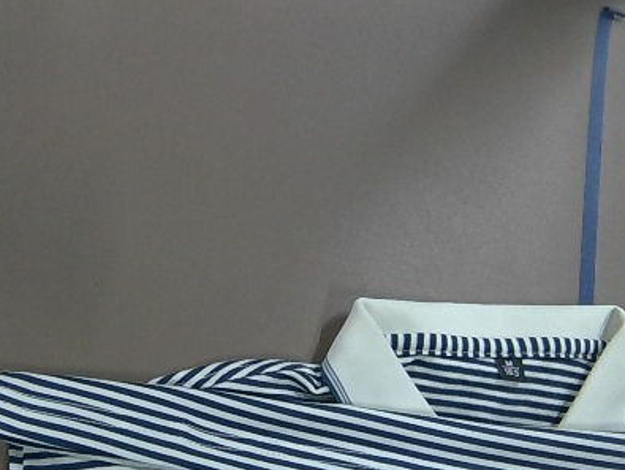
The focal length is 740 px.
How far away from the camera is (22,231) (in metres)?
0.348

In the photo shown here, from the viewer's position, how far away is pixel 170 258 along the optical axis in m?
0.366

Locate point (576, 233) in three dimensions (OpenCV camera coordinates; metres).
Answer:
(0.153, 0.000, 0.446)

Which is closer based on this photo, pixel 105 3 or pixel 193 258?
pixel 193 258

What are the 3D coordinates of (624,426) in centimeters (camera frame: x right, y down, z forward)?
(16.5, 10.2, 40.2)

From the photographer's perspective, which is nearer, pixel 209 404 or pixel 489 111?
pixel 209 404

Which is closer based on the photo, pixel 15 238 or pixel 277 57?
pixel 15 238

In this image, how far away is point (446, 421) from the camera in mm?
370

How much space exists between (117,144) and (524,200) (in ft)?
0.769

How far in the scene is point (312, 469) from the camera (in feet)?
1.119

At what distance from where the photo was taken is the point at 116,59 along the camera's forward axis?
0.397 metres

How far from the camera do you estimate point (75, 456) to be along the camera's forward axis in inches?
12.40

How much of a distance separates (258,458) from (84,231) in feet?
0.456

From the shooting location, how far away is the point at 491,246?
426 mm

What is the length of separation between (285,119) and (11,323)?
0.184 metres

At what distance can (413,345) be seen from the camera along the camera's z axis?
1.251 feet

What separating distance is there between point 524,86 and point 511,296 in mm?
139

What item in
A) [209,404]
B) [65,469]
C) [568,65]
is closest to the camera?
[65,469]

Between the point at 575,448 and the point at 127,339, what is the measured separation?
23.6 centimetres

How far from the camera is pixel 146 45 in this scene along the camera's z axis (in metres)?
0.406

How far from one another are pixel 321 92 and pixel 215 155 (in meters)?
0.077

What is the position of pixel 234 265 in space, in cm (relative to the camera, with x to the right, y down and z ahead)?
(-4.0, 1.5, 37.5)

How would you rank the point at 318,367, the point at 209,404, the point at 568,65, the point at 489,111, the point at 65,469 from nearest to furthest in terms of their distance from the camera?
1. the point at 65,469
2. the point at 209,404
3. the point at 318,367
4. the point at 489,111
5. the point at 568,65
